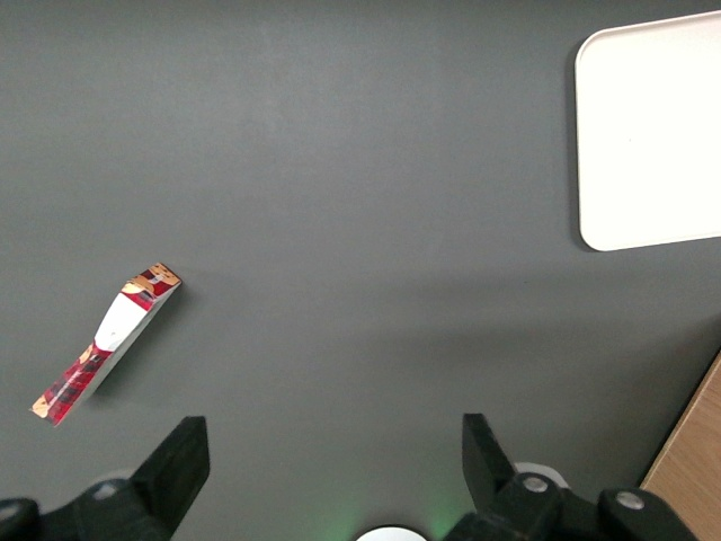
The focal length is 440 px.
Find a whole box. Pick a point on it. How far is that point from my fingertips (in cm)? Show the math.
Where the fingertips would meet: pixel (331, 416), depth ≈ 16.3 cm
Whole box: pixel (107, 344), depth ≈ 54.0 cm
Forward = object depth − fingertip depth = 54.0 − 16.3 = 37.7 cm
Right of the fingertips ≈ -30.7 cm
Down from the fingertips ≈ 3.2 cm
Distance = √(forward² + right² + down²) = √(37.7² + (-30.7)² + 3.2²) = 48.7 cm
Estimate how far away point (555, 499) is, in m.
0.098
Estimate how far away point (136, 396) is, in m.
0.657
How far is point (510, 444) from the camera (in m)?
0.658
